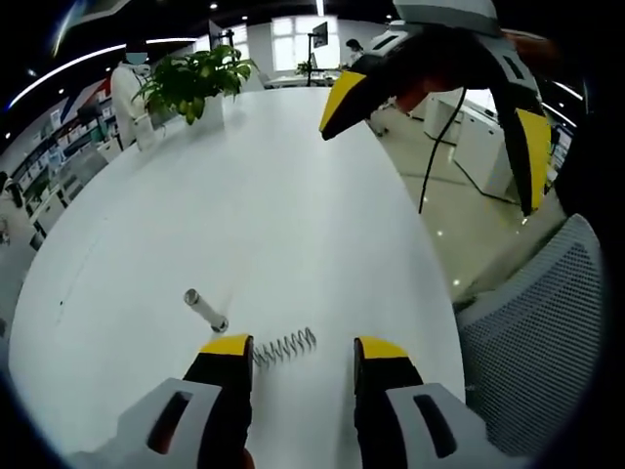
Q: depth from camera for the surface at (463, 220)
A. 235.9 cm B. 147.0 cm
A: B.
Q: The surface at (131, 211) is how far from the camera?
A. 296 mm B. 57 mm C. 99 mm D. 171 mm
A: A.
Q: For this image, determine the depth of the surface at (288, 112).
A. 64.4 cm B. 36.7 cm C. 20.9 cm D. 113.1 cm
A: A.
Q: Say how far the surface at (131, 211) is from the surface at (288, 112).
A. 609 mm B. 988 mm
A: A.
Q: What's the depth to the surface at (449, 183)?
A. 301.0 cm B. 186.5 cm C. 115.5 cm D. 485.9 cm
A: B.
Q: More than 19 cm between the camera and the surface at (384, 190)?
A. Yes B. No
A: A.
